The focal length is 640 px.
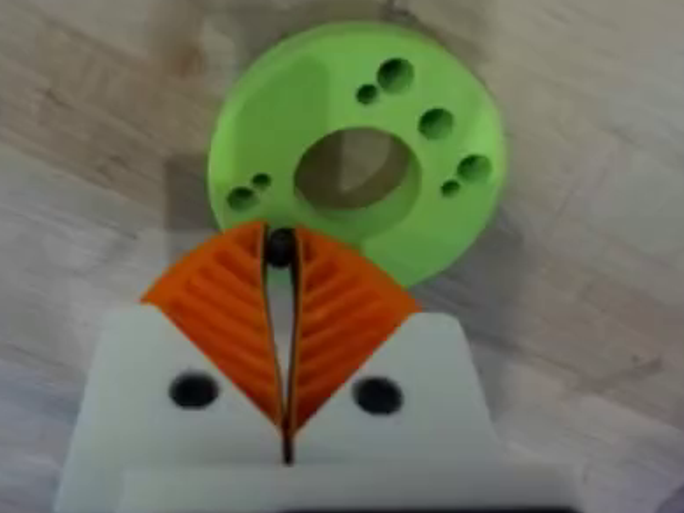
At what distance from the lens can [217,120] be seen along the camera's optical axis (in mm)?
184

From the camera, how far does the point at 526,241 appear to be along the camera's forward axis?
0.763ft

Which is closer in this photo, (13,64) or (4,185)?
(13,64)

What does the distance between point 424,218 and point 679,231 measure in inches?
3.85

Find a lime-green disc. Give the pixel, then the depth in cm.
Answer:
(257, 136), 17.9 cm

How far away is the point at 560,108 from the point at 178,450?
15.7 cm

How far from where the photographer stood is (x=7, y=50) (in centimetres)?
17.6

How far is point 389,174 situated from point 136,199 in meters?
0.084

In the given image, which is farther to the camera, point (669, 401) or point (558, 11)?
point (669, 401)

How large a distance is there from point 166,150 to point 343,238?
0.063 metres

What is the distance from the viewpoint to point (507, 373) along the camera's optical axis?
0.268 metres

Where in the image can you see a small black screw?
(276,248)

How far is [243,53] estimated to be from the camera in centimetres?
18.4

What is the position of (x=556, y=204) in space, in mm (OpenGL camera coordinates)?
(71, 18, -225)

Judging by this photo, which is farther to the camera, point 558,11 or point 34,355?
point 34,355

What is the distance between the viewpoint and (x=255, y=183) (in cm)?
18.9

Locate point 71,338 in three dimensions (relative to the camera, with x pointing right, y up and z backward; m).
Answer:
(-0.104, -0.032, -0.238)

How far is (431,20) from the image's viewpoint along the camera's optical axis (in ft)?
0.609

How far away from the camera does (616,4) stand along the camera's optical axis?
0.189 metres
